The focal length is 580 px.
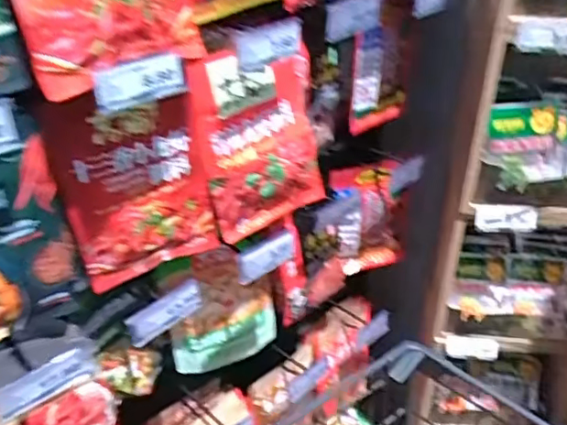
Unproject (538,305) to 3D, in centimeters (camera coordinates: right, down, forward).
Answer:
(46.5, 17.0, 105.8)

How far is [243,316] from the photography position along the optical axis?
101.5cm

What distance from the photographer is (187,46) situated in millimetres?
613

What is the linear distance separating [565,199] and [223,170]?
1.730ft

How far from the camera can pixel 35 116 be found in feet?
1.852

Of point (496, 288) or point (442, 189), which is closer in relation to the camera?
point (496, 288)

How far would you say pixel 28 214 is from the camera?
591 millimetres

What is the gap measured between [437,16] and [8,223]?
2.079 feet

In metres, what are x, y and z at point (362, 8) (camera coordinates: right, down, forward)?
(0.100, -0.258, 0.732)

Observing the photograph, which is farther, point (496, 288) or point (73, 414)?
point (496, 288)

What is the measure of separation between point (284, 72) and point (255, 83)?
0.049 meters

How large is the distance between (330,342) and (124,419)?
1.413 feet

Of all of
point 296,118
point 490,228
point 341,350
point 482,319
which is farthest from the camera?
point 341,350

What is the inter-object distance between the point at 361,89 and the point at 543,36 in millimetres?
286

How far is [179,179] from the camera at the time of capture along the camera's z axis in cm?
71.2

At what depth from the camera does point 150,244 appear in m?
0.725

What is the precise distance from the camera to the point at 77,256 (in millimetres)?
668

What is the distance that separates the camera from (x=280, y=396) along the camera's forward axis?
1.125 meters

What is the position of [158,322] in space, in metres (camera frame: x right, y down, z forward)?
(-0.157, 0.138, 0.725)

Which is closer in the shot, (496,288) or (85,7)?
(85,7)

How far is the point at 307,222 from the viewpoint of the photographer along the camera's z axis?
3.160ft

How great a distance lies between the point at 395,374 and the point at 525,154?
377 mm

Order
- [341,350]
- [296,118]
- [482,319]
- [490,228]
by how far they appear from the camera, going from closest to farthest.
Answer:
[296,118] → [490,228] → [482,319] → [341,350]
